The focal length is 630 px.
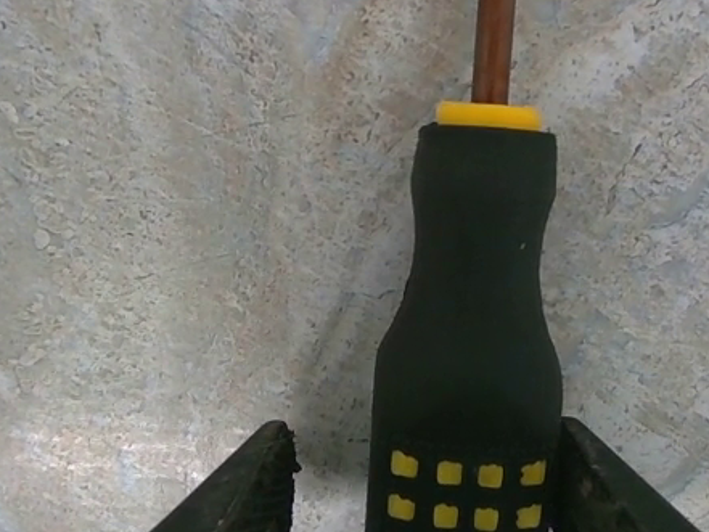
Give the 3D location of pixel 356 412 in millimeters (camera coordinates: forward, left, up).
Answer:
(102, 0, -23)

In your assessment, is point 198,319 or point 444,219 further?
point 198,319

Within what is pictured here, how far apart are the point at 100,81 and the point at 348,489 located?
0.07 metres

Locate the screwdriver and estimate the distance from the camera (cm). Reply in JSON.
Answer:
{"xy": [468, 320], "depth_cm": 7.7}

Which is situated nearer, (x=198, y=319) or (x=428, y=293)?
(x=428, y=293)

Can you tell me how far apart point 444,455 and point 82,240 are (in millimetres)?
63

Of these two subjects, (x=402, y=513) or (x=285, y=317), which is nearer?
(x=402, y=513)

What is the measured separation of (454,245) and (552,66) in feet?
0.11

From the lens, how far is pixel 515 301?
7.7 cm

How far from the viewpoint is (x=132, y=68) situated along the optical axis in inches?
3.63

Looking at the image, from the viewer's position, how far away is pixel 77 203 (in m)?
0.10

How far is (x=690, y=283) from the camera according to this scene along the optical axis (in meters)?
0.09

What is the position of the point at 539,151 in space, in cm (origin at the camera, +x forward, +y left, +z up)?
(7.5, -2.3, 1.4)

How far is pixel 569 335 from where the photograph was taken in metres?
0.10

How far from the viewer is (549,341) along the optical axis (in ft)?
0.27

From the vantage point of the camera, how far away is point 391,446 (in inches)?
3.09

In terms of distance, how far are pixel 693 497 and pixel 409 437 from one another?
0.189 ft

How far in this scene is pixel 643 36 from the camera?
0.09 meters
